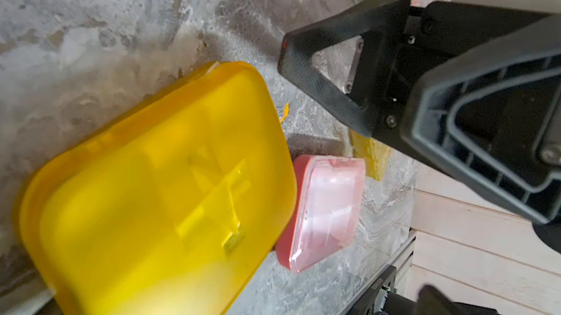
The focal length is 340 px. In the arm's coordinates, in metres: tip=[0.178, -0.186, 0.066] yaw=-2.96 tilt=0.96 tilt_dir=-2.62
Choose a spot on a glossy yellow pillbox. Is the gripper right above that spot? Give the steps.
Glossy yellow pillbox: at (153, 217)
Spot straight below the gripper: (191, 272)
Offset right in the picture: about -0.010 m
Offset up in the picture: about 0.021 m
Picture right, in the arm's axes = (cos(yaw), sin(yaw)) = (cos(-2.96), sin(-2.96)) = (-0.984, -0.181)
Picture up, in the arm's axes = (-sin(yaw), cos(yaw)) = (0.181, -0.984)
Move = offset right * picture right + offset up * picture up = -0.010 * (-0.984, -0.181) + 0.021 * (0.181, -0.984) = (0.014, -0.019) m
Target = tip + move = (0.178, -0.186) + (0.014, -0.019) = (0.192, -0.205) m
Length of the move = sqrt(0.014^2 + (-0.019)^2) = 0.024 m
Lined up (within 0.02 m)? 0.024 >= 0.02, so no
